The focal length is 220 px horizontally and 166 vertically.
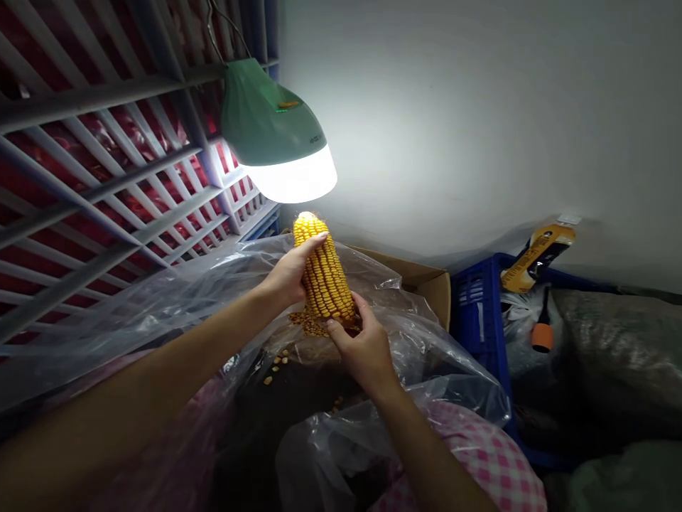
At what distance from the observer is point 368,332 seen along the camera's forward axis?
0.798ft

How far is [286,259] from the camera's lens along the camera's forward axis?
26.3 centimetres

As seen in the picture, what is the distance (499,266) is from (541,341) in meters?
0.211

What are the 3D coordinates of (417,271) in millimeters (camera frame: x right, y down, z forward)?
(207, 53, 585)

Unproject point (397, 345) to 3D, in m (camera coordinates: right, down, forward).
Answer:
(0.112, 0.233, 0.430)

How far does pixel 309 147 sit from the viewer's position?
0.220 m

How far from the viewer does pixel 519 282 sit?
432 mm

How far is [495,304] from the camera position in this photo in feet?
1.356

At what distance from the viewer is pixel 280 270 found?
25.3 cm

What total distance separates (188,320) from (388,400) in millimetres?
228

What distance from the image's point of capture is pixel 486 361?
1.244ft

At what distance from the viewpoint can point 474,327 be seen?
0.456 m

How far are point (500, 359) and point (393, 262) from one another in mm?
328

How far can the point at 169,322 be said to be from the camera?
0.238 metres

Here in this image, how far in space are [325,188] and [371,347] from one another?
9.65 inches

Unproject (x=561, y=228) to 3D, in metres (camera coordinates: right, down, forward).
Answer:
(0.412, -0.068, 0.380)
